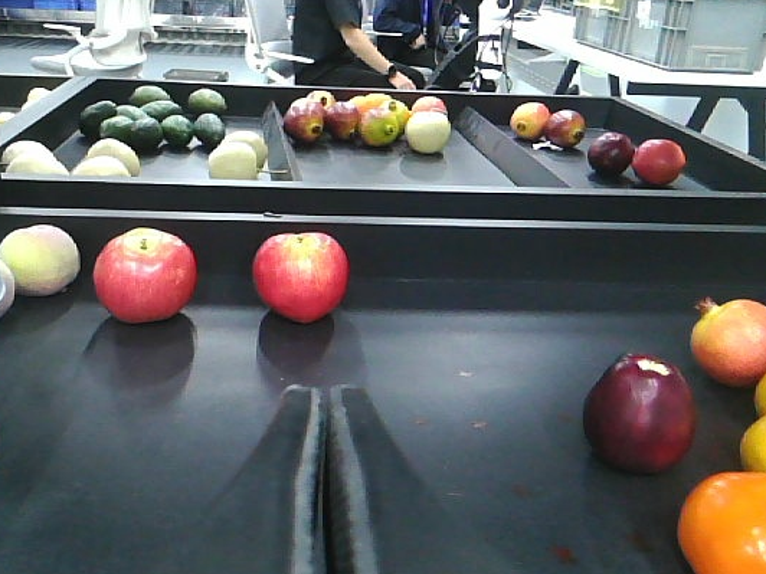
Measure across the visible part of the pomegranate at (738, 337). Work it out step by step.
Actual size ≈ 7.8 cm
Edge pixels: (737, 386), (740, 300)
Apparent size = √((740 - 737)² + (386 - 300)²) = 86 px
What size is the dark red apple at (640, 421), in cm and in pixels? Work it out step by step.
Actual size ≈ 8.5 cm
Edge pixels: (640, 354), (640, 472)
Apparent size = 472 - 354 = 118 px
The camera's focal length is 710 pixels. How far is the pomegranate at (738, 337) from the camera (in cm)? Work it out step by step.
Distance from the camera = focal length · actual size / apparent size = 710 · 7.8 / 86 = 64.4 cm
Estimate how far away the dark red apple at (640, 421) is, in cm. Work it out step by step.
Distance from the camera = focal length · actual size / apparent size = 710 · 8.5 / 118 = 51.1 cm
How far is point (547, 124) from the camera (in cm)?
146.5
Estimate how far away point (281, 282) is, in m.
0.705
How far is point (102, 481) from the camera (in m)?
0.508
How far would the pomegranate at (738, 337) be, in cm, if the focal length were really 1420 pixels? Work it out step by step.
Distance from the camera = focal length · actual size / apparent size = 1420 · 7.8 / 86 = 128.8 cm
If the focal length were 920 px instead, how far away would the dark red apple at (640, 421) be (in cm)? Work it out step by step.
Distance from the camera = focal length · actual size / apparent size = 920 · 8.5 / 118 = 66.3 cm
